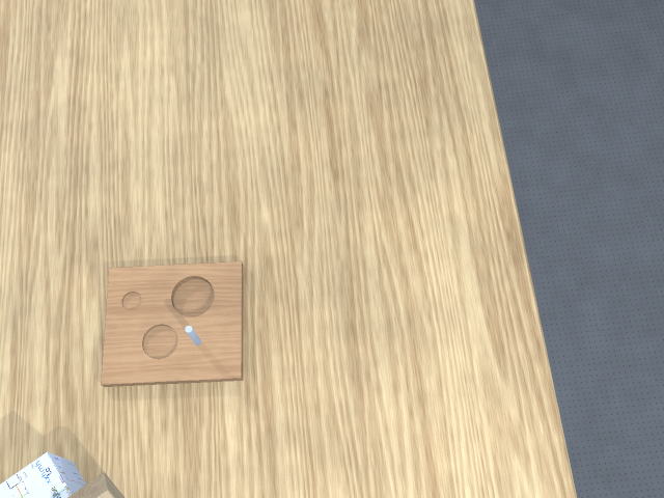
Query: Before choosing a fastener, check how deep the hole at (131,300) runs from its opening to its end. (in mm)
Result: 3
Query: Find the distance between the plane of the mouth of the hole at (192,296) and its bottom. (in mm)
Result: 8
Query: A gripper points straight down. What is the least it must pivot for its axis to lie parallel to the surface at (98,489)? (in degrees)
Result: 41
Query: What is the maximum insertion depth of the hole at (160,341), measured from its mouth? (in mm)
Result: 4
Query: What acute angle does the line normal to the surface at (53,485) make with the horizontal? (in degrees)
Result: 90
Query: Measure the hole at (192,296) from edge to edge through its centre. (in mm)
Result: 33
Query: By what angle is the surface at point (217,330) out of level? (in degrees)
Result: 0
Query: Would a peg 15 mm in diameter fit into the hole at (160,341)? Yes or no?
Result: Yes.
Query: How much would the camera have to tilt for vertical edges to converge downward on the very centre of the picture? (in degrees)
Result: 22
